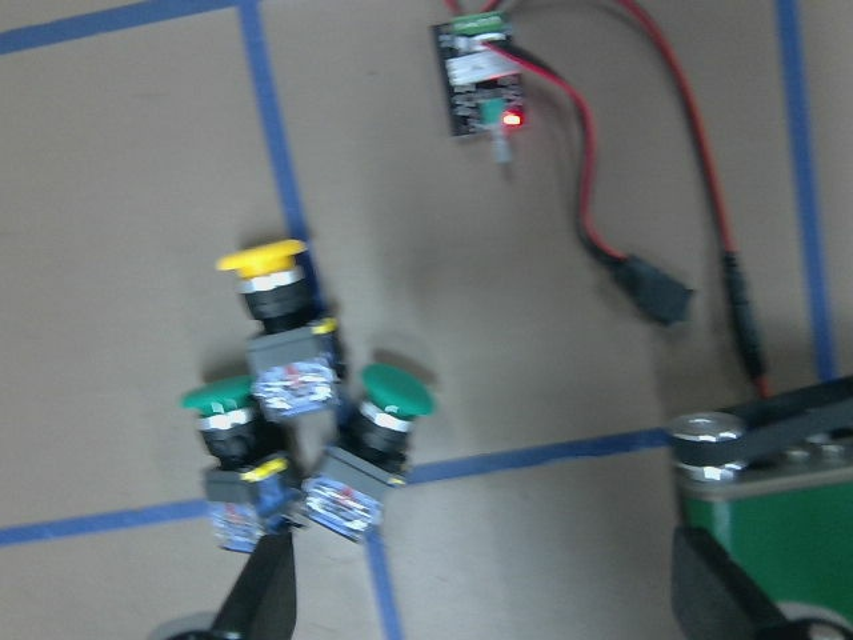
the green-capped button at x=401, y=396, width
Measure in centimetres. 3.6 cm, roughly.
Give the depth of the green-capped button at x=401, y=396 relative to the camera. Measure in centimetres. Roughly 27.8 cm.
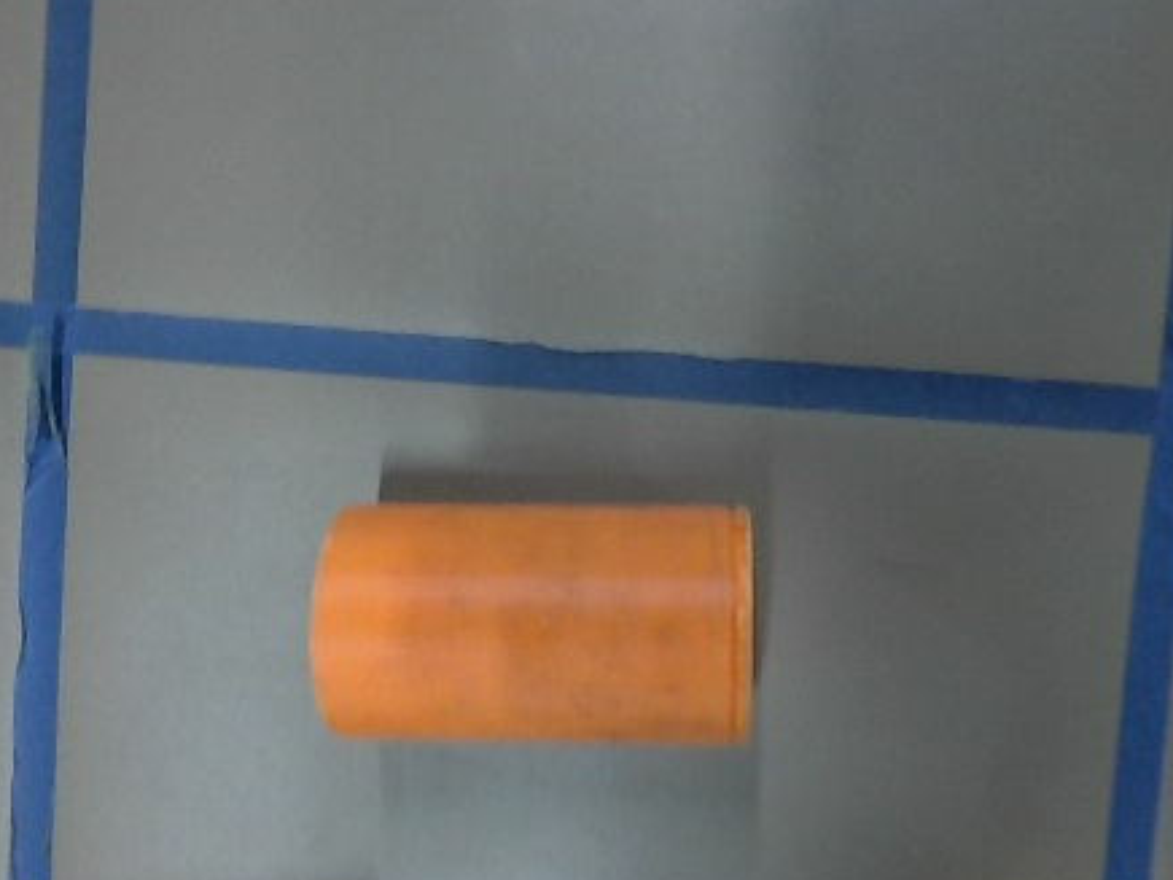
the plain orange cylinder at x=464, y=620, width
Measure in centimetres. 4.4 cm, roughly.
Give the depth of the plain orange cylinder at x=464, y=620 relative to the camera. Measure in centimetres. Roughly 23.1 cm.
